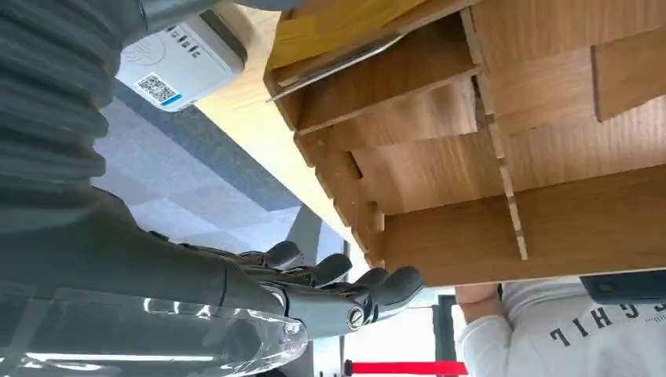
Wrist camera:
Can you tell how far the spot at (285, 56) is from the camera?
18.1 centimeters.
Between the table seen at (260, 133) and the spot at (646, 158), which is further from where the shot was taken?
The table seen at (260, 133).
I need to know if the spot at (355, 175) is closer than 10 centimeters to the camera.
No.
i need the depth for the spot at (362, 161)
25.2 centimeters.
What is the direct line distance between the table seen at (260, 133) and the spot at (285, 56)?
15.2 centimeters.
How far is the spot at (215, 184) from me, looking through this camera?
194.3 centimeters.
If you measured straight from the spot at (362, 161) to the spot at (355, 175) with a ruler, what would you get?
1.3 centimeters.
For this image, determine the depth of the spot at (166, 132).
158.4 centimeters.
